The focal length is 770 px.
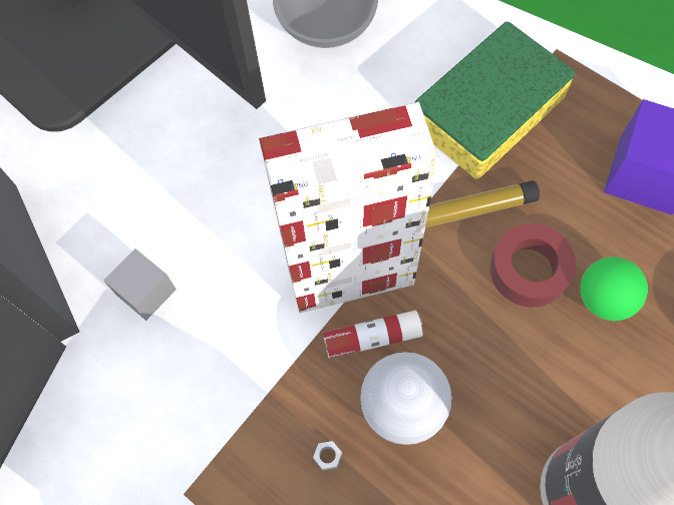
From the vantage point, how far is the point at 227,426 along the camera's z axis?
508 mm

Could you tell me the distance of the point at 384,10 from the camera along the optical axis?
0.635 metres

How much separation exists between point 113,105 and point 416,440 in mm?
347

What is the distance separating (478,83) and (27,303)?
34.2cm

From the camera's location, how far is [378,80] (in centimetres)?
60.9

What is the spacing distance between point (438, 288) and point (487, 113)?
13.1cm

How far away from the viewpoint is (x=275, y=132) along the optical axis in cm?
59.3

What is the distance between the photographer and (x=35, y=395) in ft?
1.684

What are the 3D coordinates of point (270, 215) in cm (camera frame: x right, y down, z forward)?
(-4.9, -2.7, 56.6)

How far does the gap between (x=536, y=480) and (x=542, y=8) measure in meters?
1.086

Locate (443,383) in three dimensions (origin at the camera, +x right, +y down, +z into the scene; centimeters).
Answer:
(6.5, 8.0, 47.0)

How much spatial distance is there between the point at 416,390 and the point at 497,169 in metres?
0.200

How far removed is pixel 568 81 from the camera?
568 millimetres

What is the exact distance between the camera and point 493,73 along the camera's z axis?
568 mm

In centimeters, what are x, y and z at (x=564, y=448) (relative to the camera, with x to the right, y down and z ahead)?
(13.5, 11.7, 45.9)

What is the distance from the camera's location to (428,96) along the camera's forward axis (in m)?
0.562

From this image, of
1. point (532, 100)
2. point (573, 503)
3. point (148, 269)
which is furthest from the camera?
point (532, 100)

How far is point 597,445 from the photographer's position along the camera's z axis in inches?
14.82

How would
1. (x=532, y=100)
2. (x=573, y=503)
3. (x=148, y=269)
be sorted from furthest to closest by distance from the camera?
(x=532, y=100) → (x=148, y=269) → (x=573, y=503)

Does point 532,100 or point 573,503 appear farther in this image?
point 532,100

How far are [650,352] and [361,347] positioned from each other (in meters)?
0.196
